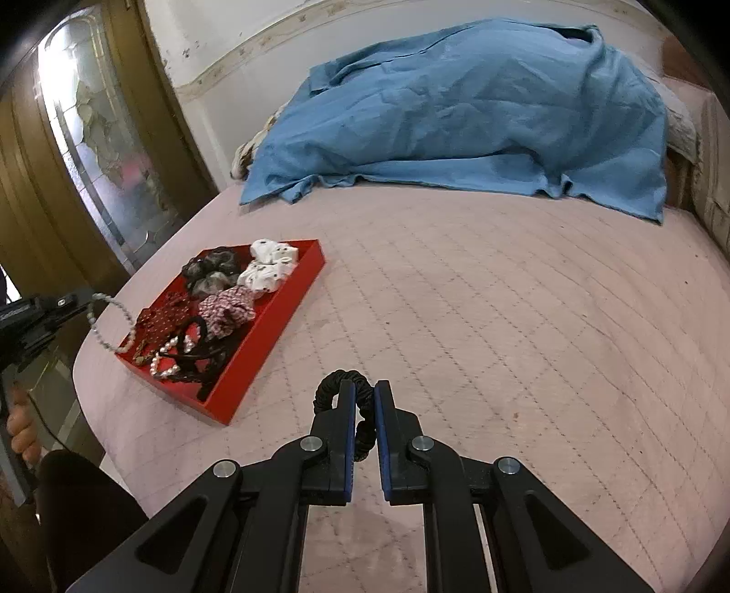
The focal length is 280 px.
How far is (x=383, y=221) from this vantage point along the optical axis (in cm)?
40.3

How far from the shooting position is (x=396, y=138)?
46.7 cm

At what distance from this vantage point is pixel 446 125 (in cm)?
41.0

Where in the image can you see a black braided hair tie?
(336,379)

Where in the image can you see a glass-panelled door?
[105,151]

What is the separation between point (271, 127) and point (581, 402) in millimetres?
905

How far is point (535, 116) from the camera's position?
0.321 m

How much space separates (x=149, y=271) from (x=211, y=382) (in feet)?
1.811

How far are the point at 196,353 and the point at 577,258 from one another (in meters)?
0.438

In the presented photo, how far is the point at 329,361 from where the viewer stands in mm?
246

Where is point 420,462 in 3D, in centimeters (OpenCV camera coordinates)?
(1.8, 4.4, 7.4)

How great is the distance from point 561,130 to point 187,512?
606 mm

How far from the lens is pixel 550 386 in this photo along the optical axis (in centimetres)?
17.5

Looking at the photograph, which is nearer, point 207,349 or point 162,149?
point 207,349

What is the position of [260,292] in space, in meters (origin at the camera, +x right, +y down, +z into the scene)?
(-0.115, -0.026, 0.306)

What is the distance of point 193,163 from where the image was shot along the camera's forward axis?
3.228ft

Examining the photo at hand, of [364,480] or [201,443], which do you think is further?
[201,443]

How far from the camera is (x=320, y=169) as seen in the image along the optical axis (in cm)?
57.5

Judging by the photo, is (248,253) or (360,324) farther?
(248,253)

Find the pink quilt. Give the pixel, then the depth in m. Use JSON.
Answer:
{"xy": [502, 319], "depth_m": 0.231}
